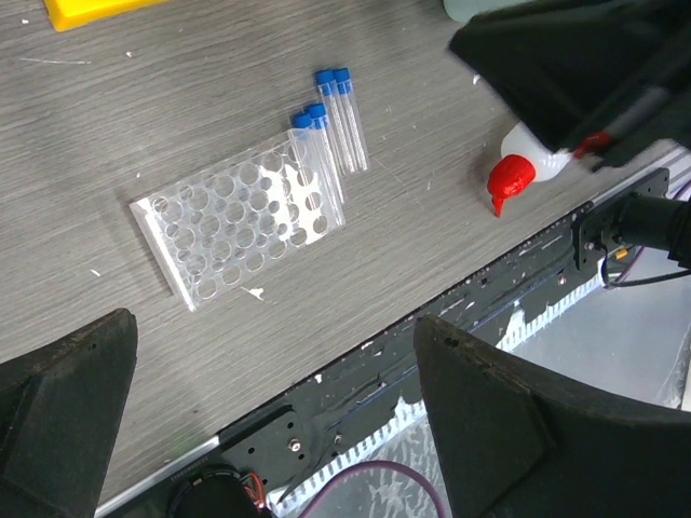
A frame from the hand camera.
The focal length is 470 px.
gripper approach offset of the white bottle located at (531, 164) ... 10.2 in
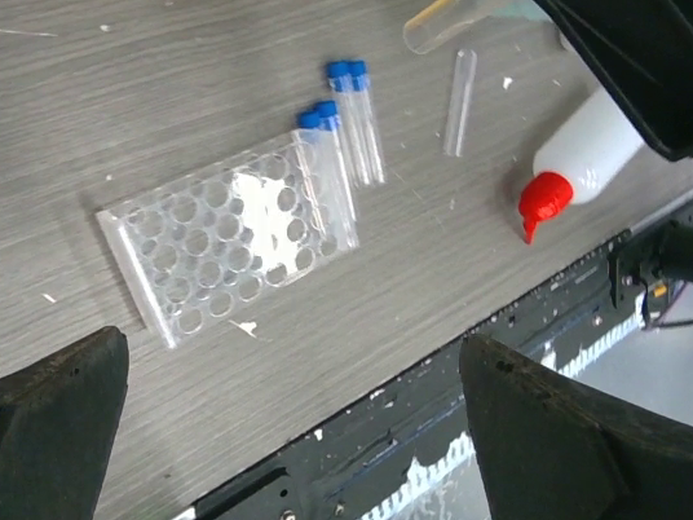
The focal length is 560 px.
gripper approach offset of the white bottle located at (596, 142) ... 10.9 in
